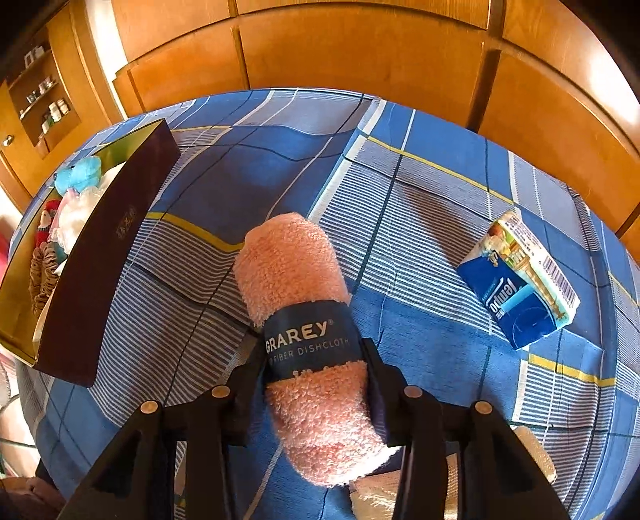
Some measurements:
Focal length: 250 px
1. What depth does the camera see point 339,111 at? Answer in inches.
9.8
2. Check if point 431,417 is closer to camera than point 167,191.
Yes.
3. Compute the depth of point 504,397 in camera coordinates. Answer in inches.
4.1
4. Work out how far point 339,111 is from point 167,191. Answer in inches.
8.5
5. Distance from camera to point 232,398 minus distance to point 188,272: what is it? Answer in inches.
-3.1
